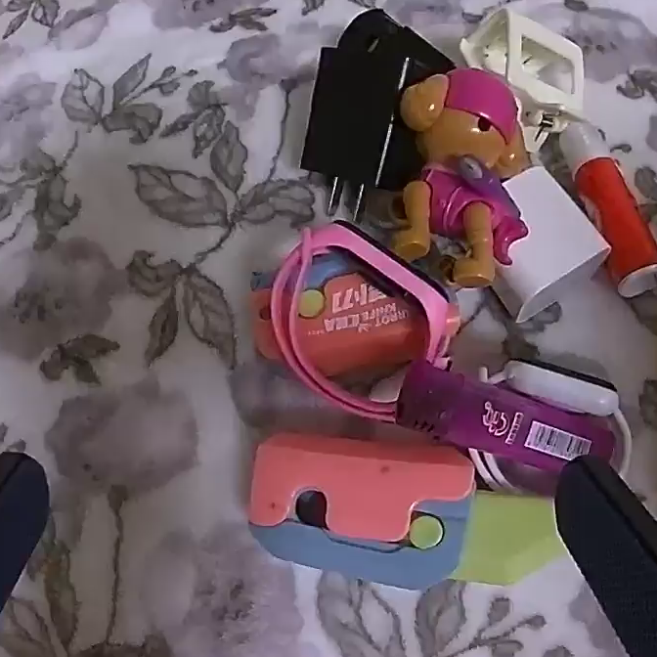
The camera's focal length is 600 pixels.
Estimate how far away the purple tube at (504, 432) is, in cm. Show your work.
Actual span ≈ 2.1 cm
Edges: (497, 457), (518, 391)
Span in the image = √((518 − 497)² + (457 − 391)²) = 69 px
Distance = focal length × actual span ÷ span in the image = 600 × 2.1 ÷ 69 = 18.3 cm
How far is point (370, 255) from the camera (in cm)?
18.2
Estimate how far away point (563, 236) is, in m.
0.193
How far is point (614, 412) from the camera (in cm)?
16.4
